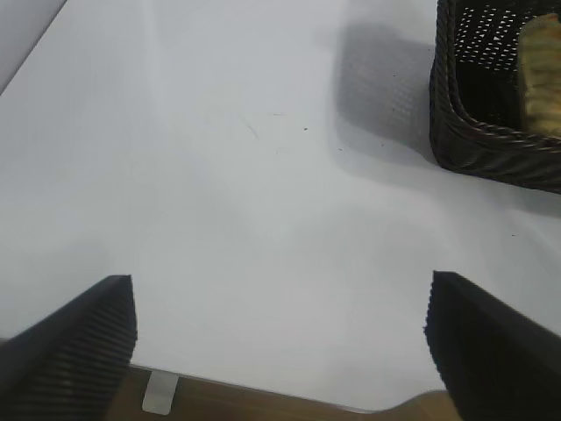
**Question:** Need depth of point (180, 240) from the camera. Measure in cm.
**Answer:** Approx. 38.7 cm.

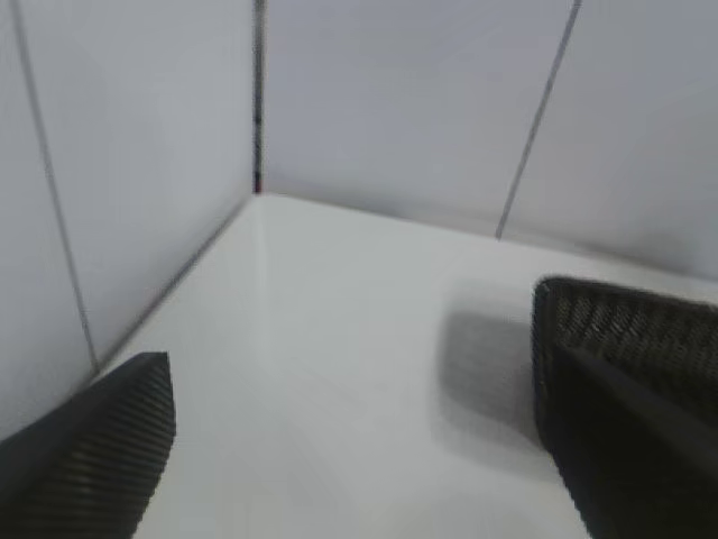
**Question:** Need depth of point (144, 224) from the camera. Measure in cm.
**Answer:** Approx. 54.0 cm.

